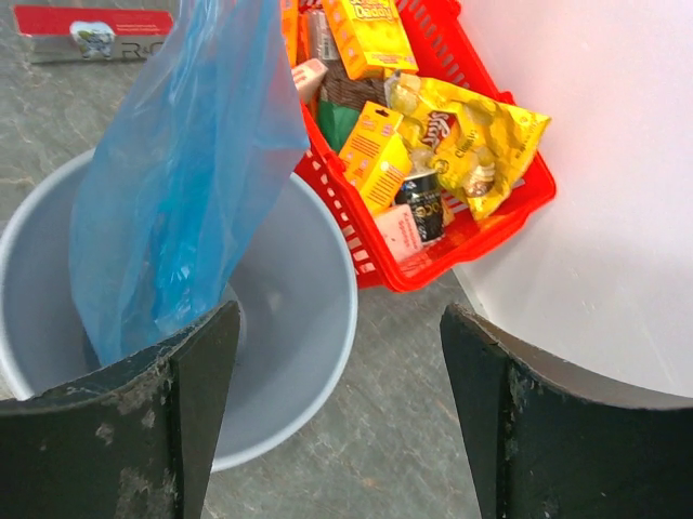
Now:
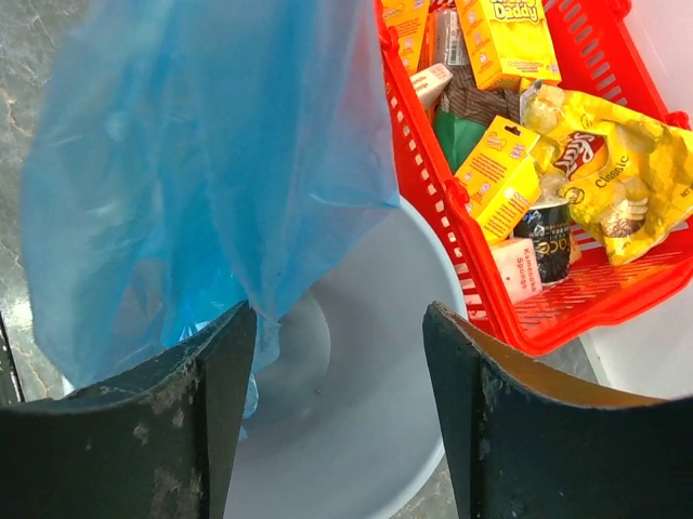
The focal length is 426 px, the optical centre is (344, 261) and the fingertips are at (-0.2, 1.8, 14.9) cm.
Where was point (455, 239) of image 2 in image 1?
[340, 205]
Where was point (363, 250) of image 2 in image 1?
[270, 224]
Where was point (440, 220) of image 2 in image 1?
[325, 190]
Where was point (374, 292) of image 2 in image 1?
[278, 260]
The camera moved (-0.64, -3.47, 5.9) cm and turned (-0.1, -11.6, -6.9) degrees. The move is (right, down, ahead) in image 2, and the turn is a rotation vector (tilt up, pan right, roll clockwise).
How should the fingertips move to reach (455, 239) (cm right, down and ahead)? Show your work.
Same point in image 1: (340, 205)
Lens distortion: small
With the camera's turn undone = (340, 205) rotated by (0.1, 11.6, 6.9) degrees = (434, 208)
Shift in y = 208 − 239 = -31 px
Pixels from centre = 208 − 261 = -53 px
Depth = (focal length × move down − pixels from centre × move ahead) ÷ shift = (426 × (-3.47) − (-53) × 5.9) ÷ (-31) = (-1478.22 − (-312.7)) ÷ (-31) = -1165.52 ÷ (-31) = 37.6 cm
Right of the camera = (x − centre x) × depth ÷ focal length = (455 − 344) × 37.6 ÷ 426 = 9.8 cm
Down from the camera = (y − centre y) × depth ÷ focal length = (239 − 261) × 37.6 ÷ 426 = -1.9 cm
From the fingertips = (right, down, depth) − fingertips = (9.8, -1.9, 37.6) − (-0.2, 1.8, 14.9) = (10.0, -3.7, 22.7) cm
Between the fingers? no
